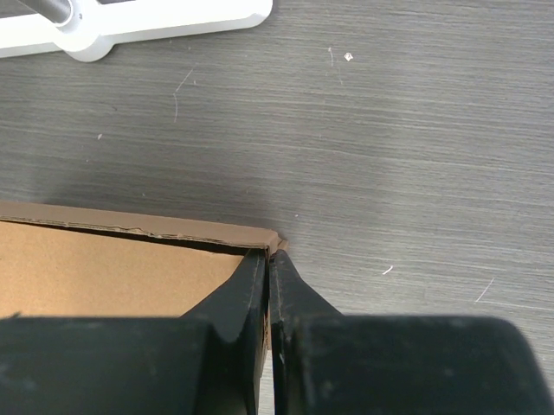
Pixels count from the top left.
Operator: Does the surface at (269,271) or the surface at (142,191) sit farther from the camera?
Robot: The surface at (142,191) is the farther one.
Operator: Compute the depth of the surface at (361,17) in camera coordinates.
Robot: Close to 14.4 inches.
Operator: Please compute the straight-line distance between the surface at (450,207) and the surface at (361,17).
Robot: About 8.0 inches apart.
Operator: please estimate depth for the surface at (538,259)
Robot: I'd say 13.8 inches.
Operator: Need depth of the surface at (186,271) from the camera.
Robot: 7.2 inches, roughly.
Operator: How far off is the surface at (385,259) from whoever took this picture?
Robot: Approximately 14.1 inches.
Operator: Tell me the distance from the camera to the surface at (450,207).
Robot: I'd say 14.0 inches.
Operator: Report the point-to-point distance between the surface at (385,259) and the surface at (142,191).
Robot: Straight line: 9.8 inches.
